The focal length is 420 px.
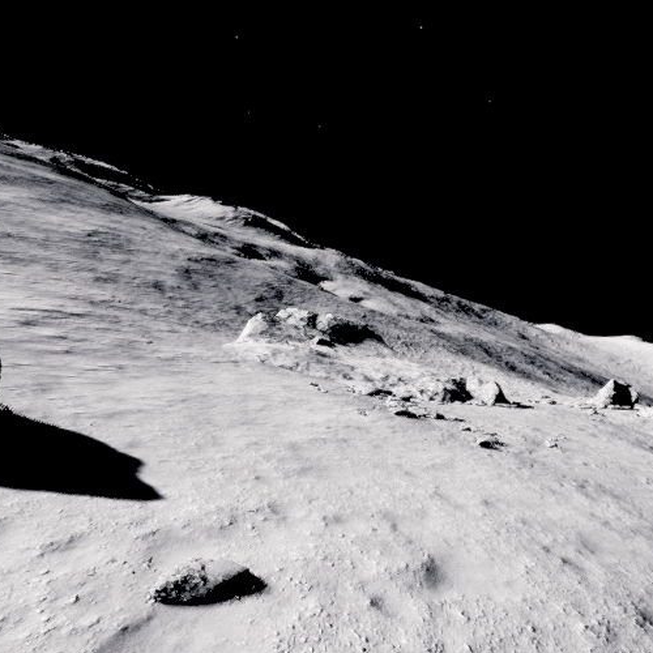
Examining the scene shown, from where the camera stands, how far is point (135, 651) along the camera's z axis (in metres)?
4.26

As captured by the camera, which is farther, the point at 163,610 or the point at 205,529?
the point at 205,529

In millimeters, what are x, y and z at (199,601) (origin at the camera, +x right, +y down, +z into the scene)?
(-1458, 3158, 5076)

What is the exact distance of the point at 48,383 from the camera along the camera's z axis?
14.2m

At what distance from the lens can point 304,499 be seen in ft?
27.8

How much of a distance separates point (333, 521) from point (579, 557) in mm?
4528

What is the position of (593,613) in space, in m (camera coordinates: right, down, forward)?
(3.78, 4.03, 6.06)

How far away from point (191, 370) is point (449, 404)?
59.4ft

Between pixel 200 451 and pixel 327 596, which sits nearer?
pixel 327 596

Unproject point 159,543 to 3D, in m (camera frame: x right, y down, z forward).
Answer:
(-2.33, 3.04, 6.16)

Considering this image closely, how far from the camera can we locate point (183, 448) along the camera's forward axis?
33.7 feet

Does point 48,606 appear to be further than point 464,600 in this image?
No

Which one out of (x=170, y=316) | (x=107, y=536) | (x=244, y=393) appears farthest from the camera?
(x=170, y=316)

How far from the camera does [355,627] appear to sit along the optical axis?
5.01 meters

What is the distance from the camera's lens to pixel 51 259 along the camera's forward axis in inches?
2166

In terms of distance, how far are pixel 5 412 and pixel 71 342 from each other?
12613mm

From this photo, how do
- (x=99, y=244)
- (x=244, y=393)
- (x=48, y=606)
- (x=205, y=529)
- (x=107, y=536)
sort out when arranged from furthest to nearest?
(x=99, y=244) > (x=244, y=393) > (x=205, y=529) > (x=107, y=536) > (x=48, y=606)

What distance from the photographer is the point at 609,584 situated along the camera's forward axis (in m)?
6.93

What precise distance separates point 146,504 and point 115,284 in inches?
2040

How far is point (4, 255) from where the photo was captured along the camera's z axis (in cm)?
4967

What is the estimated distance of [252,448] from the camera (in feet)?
36.6

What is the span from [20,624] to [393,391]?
1168 inches

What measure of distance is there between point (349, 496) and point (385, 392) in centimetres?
2086
